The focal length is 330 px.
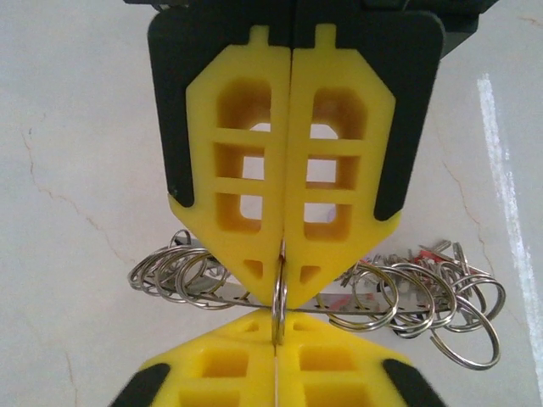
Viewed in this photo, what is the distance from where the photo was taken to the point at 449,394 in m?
0.22

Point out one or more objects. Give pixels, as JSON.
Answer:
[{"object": "flat grey plate", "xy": [212, 293]}]

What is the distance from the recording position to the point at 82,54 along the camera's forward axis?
346 millimetres

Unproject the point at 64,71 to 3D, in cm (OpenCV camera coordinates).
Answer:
(-22.0, -13.9, 35.0)

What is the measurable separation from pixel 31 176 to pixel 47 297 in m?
0.12

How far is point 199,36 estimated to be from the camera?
0.200ft

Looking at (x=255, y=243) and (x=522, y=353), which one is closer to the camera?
(x=255, y=243)

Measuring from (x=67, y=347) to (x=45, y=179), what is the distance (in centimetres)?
16.6

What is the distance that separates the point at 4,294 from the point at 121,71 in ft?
0.83

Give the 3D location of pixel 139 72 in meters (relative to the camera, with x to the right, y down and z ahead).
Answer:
(-0.129, -0.127, 0.323)

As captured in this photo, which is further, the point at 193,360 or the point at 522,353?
the point at 522,353

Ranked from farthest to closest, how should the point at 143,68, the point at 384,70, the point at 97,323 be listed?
the point at 143,68 > the point at 97,323 > the point at 384,70

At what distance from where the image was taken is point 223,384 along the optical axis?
2.29 inches

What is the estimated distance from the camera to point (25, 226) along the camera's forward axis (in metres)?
0.34

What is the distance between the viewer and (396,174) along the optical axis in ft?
0.22

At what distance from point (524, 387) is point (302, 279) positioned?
220 mm

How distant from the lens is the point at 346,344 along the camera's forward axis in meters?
0.07

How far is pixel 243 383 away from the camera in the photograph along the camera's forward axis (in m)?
0.06
